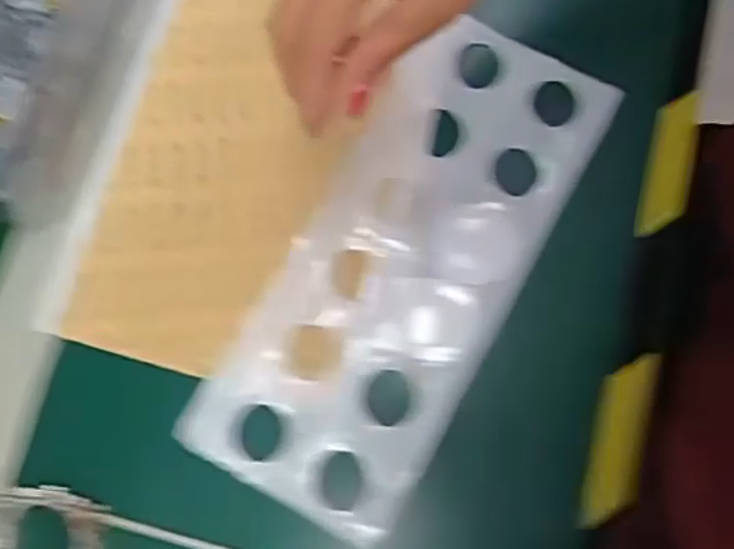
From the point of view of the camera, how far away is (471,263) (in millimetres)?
407

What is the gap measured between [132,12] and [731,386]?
1.188 feet

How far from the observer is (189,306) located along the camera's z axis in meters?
0.402

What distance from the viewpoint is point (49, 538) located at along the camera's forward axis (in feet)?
1.220

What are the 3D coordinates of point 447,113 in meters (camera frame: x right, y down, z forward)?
(0.044, -0.088, 0.424)

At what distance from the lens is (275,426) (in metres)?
0.384

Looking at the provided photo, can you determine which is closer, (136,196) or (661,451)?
(661,451)

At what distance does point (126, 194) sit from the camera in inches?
16.24

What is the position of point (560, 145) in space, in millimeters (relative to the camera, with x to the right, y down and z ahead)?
(105, -71, 422)

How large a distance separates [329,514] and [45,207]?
21.3 cm

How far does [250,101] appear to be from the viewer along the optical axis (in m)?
0.434

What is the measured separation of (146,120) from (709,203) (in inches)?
12.29

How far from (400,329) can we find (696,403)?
0.146m

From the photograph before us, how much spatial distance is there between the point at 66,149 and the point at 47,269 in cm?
6.4

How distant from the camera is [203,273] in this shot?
406 mm

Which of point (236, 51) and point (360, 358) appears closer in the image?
point (360, 358)

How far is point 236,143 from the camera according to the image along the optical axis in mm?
426

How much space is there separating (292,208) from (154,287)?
0.084 meters

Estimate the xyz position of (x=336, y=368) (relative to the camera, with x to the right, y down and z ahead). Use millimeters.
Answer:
(-15, 48, 392)

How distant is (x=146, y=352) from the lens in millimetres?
398
